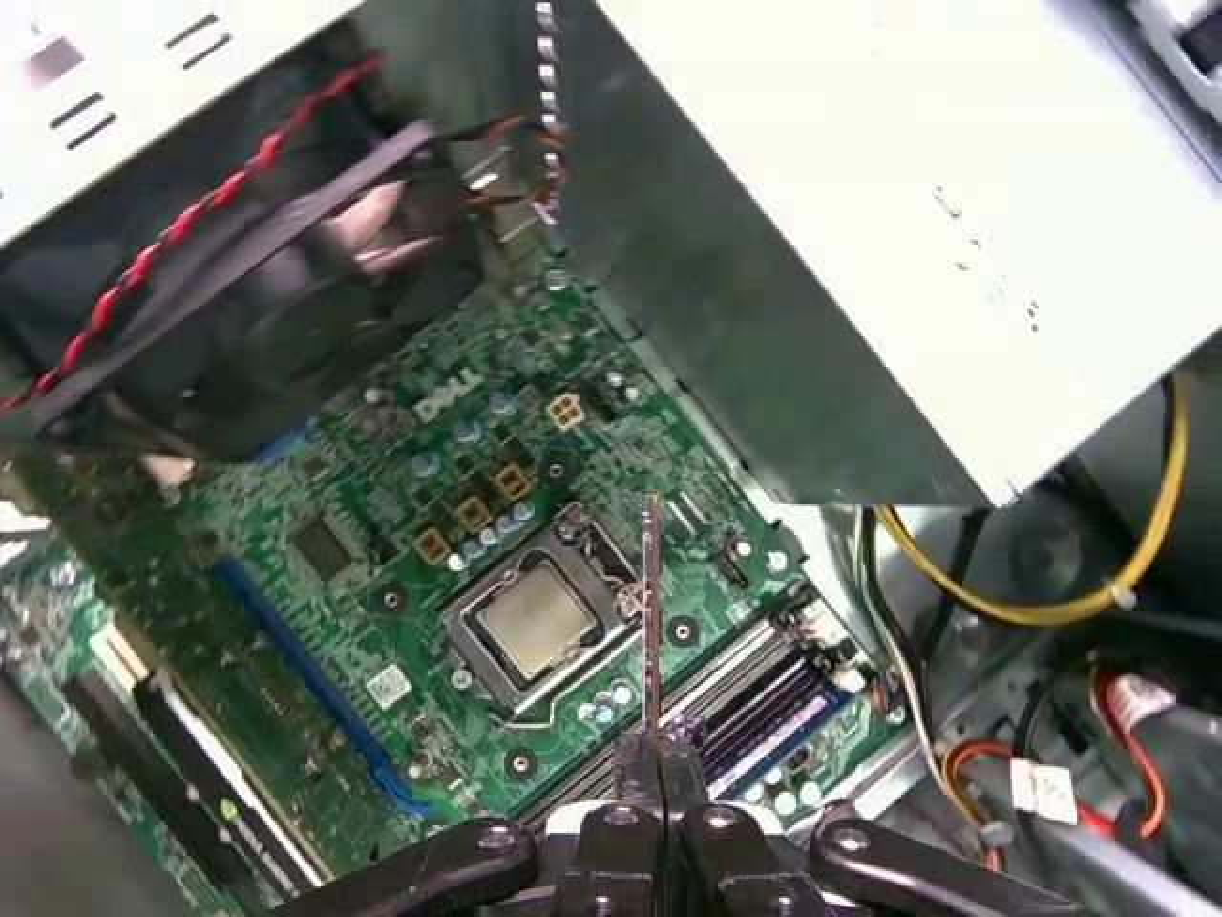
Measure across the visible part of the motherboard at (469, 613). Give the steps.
Physical size ≈ 24.4 cm
Endpoints: (105, 756), (751, 504)
Size in the image = √((751 − 105)² + (756 − 504)²) = 693 px
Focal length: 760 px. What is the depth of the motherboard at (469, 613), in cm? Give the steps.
Depth = focal length × physical size ÷ size in the image = 760 × 24.4 ÷ 693 = 26.8 cm
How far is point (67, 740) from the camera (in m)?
0.263
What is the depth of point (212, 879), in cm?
25.7
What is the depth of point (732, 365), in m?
0.223
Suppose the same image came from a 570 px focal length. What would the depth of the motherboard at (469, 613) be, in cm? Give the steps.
Depth = focal length × physical size ÷ size in the image = 570 × 24.4 ÷ 693 = 20.1 cm
